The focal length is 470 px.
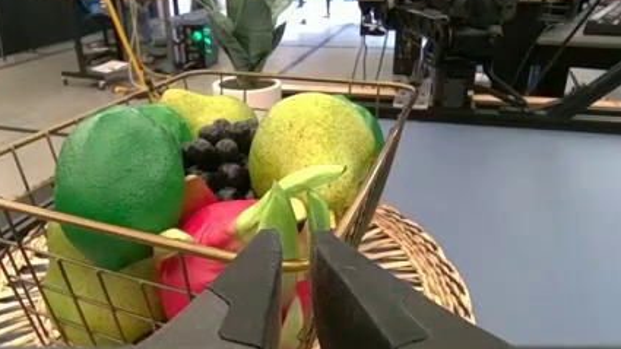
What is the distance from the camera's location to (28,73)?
4.538 metres

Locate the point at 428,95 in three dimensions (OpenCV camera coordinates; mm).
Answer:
(181, -123, 765)

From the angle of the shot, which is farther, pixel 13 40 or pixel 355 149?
pixel 13 40

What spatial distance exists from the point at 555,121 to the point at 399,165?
0.895ft

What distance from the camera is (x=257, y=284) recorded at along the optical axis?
0.257 ft

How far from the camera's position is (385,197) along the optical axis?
0.508 meters

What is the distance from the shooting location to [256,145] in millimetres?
288

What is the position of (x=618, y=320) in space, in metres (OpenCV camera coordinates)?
(0.207, 0.099, 0.346)

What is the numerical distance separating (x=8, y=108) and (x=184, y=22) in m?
1.726

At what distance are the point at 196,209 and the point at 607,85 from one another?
67.0 cm

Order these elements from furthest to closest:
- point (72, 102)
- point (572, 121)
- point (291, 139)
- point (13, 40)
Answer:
point (13, 40) > point (72, 102) > point (572, 121) > point (291, 139)

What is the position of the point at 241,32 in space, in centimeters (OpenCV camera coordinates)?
(-8.7, -17.7, 58.6)

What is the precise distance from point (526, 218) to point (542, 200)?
0.149 ft

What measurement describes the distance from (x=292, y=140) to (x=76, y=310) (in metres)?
0.152

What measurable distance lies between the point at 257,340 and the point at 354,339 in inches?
0.79

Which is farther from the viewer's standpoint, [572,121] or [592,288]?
[572,121]

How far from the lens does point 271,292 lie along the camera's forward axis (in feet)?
0.249

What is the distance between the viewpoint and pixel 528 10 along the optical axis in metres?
0.547

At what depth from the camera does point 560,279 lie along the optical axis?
0.385 m

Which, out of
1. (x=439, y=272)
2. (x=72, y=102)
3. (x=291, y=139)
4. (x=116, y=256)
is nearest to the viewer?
(x=116, y=256)

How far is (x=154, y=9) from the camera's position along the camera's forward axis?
4.471 metres

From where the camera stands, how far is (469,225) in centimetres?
45.9

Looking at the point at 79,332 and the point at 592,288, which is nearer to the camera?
the point at 79,332
